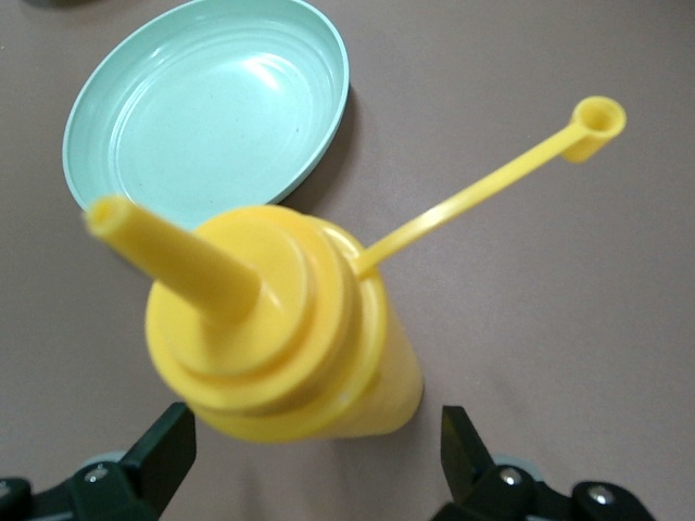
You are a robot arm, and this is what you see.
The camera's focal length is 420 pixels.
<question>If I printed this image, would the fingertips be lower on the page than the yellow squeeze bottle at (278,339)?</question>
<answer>yes</answer>
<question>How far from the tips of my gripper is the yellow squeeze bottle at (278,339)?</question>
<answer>11.0 centimeters</answer>
